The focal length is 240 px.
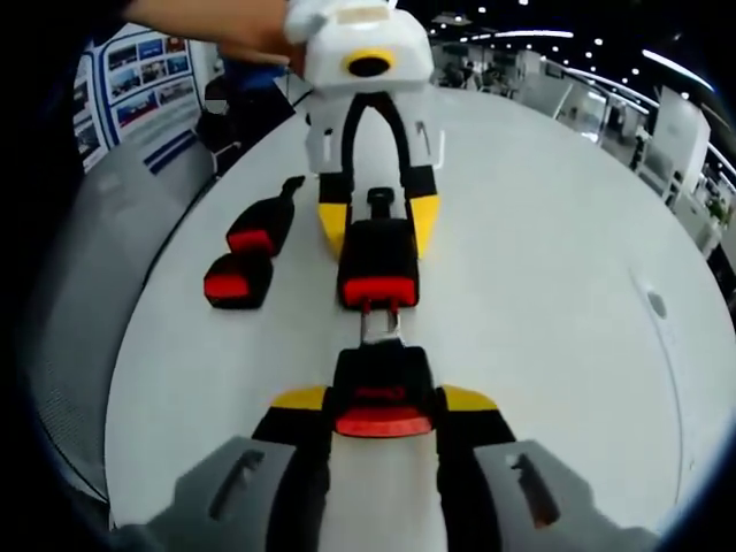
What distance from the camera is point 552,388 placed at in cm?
11.4

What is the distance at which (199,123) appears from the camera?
3.863 feet

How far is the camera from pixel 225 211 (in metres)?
0.27

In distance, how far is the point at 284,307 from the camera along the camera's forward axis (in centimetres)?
16.9

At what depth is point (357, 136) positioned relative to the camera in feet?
1.34

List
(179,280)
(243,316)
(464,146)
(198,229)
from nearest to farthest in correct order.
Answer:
(243,316), (179,280), (198,229), (464,146)

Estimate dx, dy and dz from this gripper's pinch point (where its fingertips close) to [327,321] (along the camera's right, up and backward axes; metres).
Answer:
(-0.038, 0.035, -0.034)

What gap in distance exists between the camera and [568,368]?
0.12 metres

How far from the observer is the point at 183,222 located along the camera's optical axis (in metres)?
0.28

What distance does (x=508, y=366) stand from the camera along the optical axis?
0.13m

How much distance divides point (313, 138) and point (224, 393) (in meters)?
0.19

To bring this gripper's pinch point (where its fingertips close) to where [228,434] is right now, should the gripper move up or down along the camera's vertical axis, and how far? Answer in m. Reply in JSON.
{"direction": "down", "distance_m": 0.035}

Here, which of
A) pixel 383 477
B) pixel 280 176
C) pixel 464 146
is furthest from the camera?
pixel 464 146

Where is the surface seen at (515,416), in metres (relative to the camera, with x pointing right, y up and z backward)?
(0.081, -0.079, -0.108)

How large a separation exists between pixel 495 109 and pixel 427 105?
0.84 meters

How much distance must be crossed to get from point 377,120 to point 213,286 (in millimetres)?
532

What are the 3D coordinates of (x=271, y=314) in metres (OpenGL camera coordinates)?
(-0.078, -0.025, -0.166)

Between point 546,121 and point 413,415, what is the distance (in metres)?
1.17

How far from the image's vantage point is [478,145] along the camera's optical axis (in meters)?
0.36

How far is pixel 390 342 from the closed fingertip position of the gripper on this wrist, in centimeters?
2.9

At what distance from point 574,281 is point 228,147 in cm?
198.5

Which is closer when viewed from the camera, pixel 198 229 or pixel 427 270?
pixel 427 270

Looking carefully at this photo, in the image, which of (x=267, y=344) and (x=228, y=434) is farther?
(x=267, y=344)

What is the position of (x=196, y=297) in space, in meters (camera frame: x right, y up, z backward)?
(-0.170, -0.015, -0.181)

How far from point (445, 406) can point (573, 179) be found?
0.44 metres

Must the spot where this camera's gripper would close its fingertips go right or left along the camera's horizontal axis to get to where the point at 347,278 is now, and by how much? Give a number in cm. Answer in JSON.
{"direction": "left", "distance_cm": 2.1}

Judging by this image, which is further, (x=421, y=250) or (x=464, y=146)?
(x=464, y=146)
